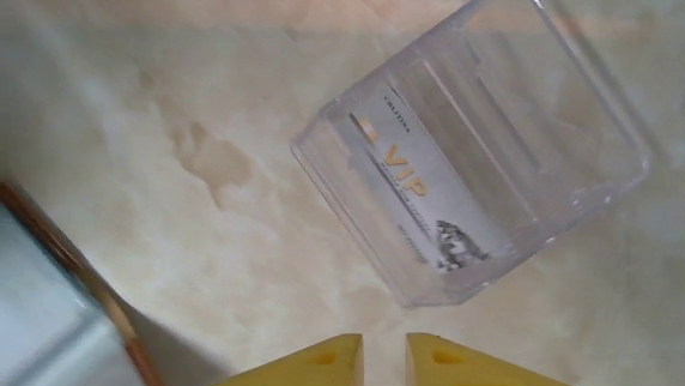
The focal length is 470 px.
- side-to-side offset of the holder at <54, 329> from fingertips
A) left: 15.3 centimeters
B) right: 15.3 centimeters
- A
- How far forward is the holder at <54, 329>, measured from the fingertips along where the gripper points?
A) 19.4 centimeters
B) 79.7 centimeters
C) 9.6 centimeters
D) 39.4 centimeters
- C
